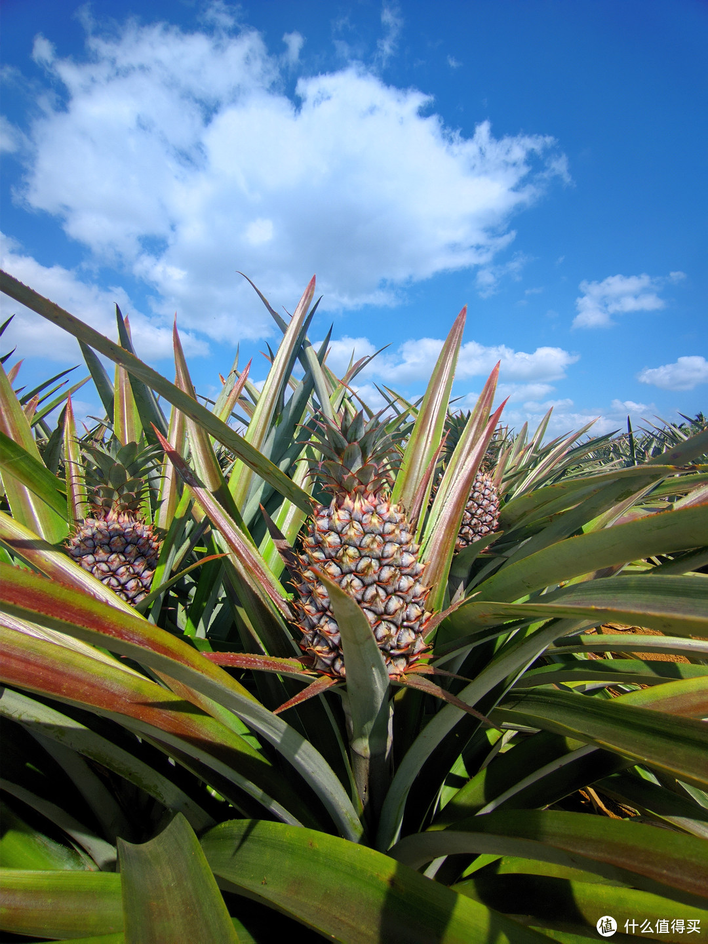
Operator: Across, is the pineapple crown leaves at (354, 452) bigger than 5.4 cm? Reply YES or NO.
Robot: YES
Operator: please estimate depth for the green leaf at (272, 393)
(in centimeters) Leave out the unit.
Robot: 69.1
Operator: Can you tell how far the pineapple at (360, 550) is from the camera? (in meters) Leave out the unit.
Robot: 0.465
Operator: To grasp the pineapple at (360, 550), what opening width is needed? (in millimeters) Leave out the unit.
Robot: 107
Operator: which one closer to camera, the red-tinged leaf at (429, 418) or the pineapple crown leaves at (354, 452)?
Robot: pineapple crown leaves
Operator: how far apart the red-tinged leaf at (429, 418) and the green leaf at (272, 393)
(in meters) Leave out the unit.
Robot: 0.214
